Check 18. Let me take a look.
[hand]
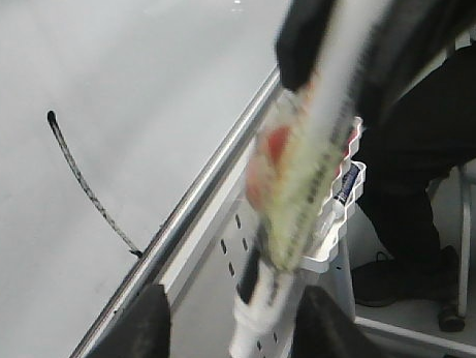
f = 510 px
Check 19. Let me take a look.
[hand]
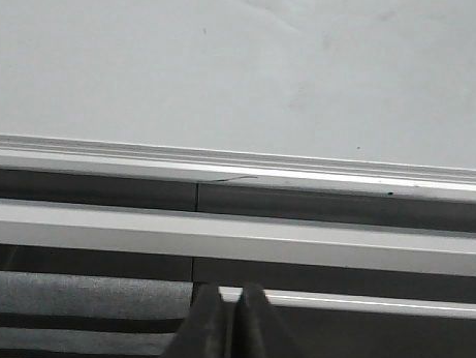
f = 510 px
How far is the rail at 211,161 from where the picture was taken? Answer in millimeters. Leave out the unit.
273

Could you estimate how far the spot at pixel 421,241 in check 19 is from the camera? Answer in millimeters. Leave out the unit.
297

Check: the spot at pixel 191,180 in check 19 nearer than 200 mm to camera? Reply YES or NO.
NO

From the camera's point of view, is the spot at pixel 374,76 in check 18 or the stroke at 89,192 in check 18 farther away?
stroke at 89,192 in check 18

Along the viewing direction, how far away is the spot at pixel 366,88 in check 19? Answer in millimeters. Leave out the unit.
246

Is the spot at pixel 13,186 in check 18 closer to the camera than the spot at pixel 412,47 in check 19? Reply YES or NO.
NO

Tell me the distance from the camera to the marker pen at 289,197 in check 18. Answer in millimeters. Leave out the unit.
124

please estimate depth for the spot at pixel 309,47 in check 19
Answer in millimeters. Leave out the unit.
235

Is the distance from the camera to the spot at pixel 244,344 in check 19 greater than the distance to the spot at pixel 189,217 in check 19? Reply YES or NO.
NO

